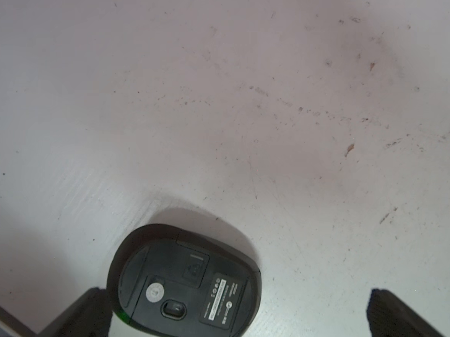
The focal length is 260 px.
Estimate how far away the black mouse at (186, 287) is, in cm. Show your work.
Actual span ≈ 9.5 cm
Opposite edges: (111, 264), (257, 309)
Apparent span = √((257 − 111)² + (309 − 264)²) = 153 px
Distance = focal length × actual span / apparent span = 260 × 9.5 / 153 = 16.1 cm
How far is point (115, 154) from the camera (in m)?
0.182
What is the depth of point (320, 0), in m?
0.195
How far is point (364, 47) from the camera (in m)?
0.198
